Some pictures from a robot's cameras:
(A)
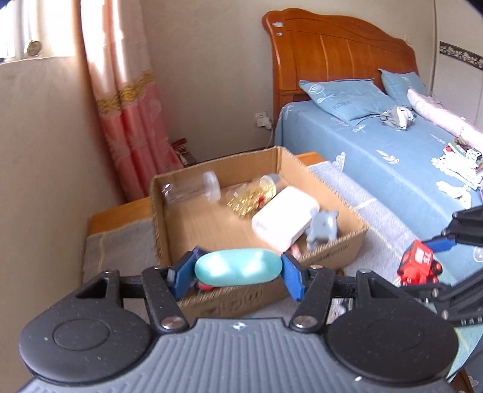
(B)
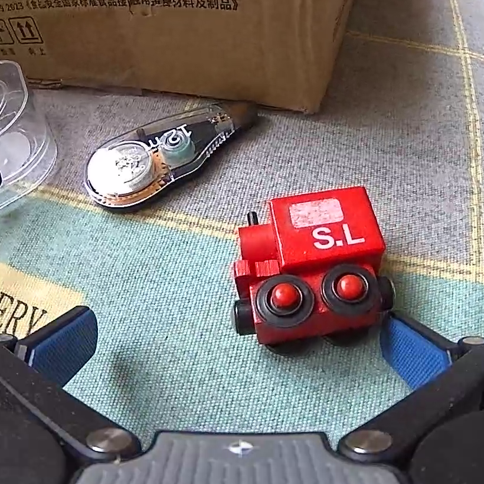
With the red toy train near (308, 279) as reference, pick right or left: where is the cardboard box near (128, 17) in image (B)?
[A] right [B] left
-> B
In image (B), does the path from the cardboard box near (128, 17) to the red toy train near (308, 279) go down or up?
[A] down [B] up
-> A
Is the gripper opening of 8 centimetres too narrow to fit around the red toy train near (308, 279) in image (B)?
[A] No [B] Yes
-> A
